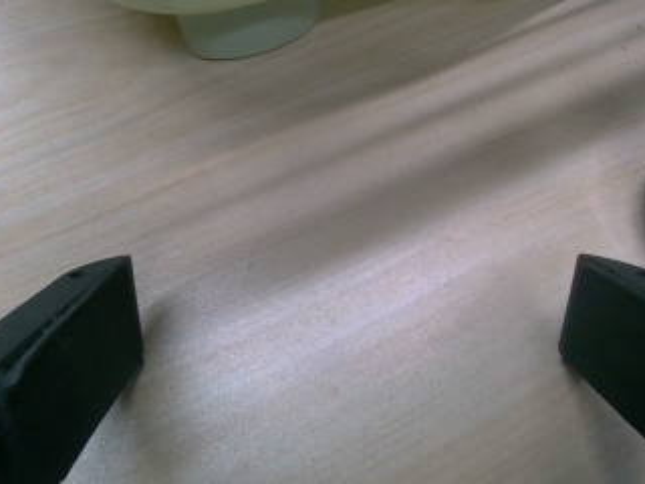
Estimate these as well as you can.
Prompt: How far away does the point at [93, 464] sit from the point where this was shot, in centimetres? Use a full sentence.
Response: The point at [93, 464] sits 8.5 cm from the camera.

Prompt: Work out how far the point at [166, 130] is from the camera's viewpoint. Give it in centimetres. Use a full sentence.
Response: Relative to the camera, the point at [166, 130] sits at a depth of 12.4 cm.

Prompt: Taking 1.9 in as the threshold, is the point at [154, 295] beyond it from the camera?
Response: Yep.

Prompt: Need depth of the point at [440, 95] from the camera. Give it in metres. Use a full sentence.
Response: In this image, the depth of the point at [440, 95] is roughly 0.133 m.

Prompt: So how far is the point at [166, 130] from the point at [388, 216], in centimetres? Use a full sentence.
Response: The distance from the point at [166, 130] to the point at [388, 216] is 6.7 cm.

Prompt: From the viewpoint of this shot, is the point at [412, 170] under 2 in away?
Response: Nope.

